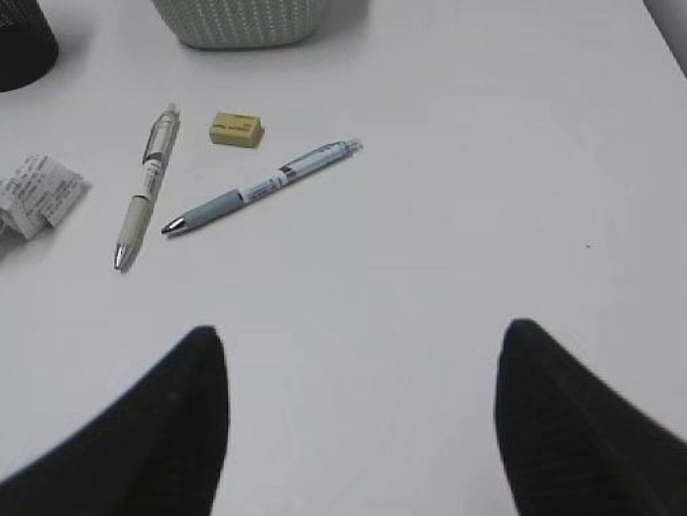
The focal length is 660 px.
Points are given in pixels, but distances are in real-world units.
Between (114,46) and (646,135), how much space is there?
41.3 centimetres

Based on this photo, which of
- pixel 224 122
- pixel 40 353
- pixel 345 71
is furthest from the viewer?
pixel 345 71

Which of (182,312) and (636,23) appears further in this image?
(636,23)

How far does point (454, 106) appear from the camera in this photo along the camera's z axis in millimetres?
475

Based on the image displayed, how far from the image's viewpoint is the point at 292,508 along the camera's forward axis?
32.3 cm

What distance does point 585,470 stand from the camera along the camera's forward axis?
0.080m

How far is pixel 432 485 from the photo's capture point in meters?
0.323

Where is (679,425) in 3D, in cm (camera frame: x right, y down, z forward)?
(16.7, 8.3, 32.9)

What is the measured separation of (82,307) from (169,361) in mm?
321

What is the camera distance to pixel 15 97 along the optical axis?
0.518 meters

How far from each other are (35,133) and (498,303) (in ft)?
1.149

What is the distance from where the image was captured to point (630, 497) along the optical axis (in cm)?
6.9

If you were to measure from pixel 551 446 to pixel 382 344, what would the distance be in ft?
0.908

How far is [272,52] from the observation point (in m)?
0.527

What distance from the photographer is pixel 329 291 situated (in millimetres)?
392

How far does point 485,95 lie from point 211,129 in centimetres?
19.8

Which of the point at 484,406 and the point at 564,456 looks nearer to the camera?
the point at 564,456

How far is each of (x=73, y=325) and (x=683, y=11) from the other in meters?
0.490

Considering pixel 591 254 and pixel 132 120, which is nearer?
pixel 591 254

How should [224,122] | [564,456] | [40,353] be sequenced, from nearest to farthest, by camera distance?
[564,456]
[40,353]
[224,122]

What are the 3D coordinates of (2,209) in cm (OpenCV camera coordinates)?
(-20.2, -2.9, 40.5)

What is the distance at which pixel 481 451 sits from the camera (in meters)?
0.330

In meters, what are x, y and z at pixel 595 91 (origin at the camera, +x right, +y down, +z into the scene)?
(0.182, -0.120, 0.472)
